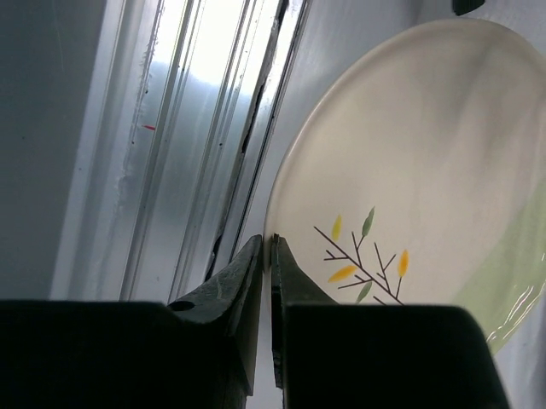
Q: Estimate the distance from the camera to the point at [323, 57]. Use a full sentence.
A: The point at [323, 57] has a depth from the camera of 19.7 centimetres.
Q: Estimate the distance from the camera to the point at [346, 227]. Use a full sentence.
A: The point at [346, 227] has a depth from the camera of 19.6 centimetres.
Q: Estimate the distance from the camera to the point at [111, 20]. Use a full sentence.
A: The point at [111, 20] has a depth from the camera of 18.0 centimetres.
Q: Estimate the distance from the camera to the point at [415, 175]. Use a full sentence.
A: The point at [415, 175] has a depth from the camera of 20.7 centimetres.
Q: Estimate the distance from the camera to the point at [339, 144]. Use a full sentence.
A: The point at [339, 144] has a depth from the camera of 17.9 centimetres.
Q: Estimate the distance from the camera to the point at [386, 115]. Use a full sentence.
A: The point at [386, 115] has a depth from the camera of 18.7 centimetres.
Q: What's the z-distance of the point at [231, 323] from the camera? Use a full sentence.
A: From the viewpoint of this photo, the point at [231, 323] is 6.2 centimetres away.
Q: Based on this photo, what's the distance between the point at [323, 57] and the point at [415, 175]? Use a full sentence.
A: The distance from the point at [323, 57] to the point at [415, 175] is 9.0 centimetres.
